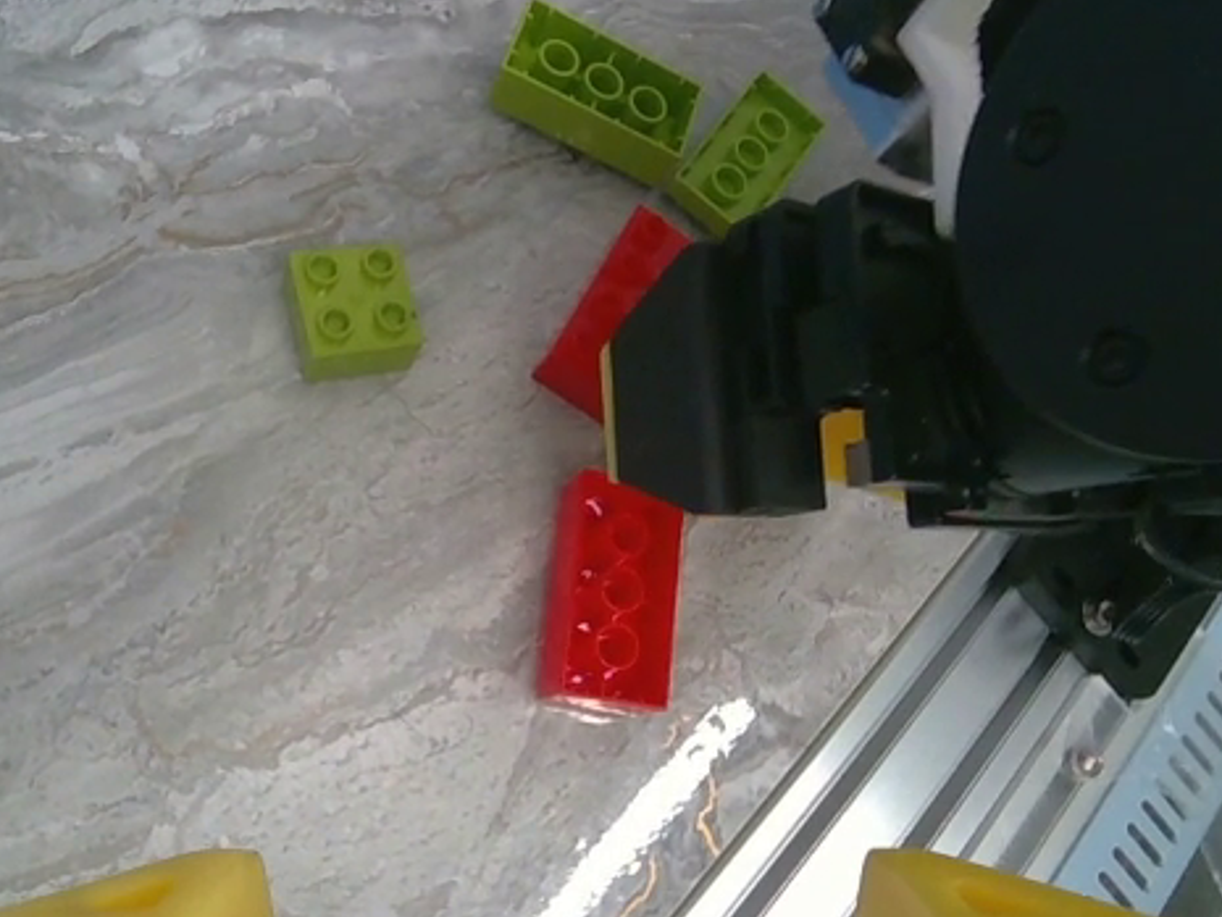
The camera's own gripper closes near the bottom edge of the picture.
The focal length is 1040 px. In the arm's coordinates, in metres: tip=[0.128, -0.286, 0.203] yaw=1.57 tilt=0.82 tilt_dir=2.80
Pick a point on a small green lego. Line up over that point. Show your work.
Small green lego: pixel (766, 135)
Going straight down, the gripper lands at: (319, 872)
Error right in the picture ~ 0.135 m
Error up in the picture ~ 0.242 m
Picture right, in the arm's axes = (cos(yaw), sin(yaw)) = (cos(1.57), sin(1.57)) = (0.001, 1.000)
Picture up, in the arm's axes = (-sin(yaw), cos(yaw)) = (-1.000, 0.001)
Move = error right * picture right + error up * picture up = 0.135 * (0.001, 1.000) + 0.242 * (-1.000, 0.001) = (-0.242, 0.135) m
New position = tip + move = (0.128, -0.286) + (-0.242, 0.135) = (-0.114, -0.151) m
Length of the move = sqrt((-0.242)**2 + 0.135**2) = 0.277 m
Lined up to begin with (within 0.02 m)? 0.277 >= 0.02, so no
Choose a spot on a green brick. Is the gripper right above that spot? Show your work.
Green brick: pixel (579, 85)
Going straight down, the gripper lands at: (319, 872)
Error right in the picture ~ 0.063 m
Error up in the picture ~ 0.239 m
Picture right, in the arm's axes = (cos(yaw), sin(yaw)) = (cos(1.57), sin(1.57)) = (0.001, 1.000)
Picture up, in the arm's axes = (-sin(yaw), cos(yaw)) = (-1.000, 0.001)
Move = error right * picture right + error up * picture up = 0.063 * (0.001, 1.000) + 0.239 * (-1.000, 0.001) = (-0.239, 0.063) m
New position = tip + move = (0.128, -0.286) + (-0.239, 0.063) = (-0.111, -0.223) m
Length of the move = sqrt((-0.239)**2 + 0.063**2) = 0.247 m
Lined up (within 0.02 m)? 0.247 >= 0.02, so no
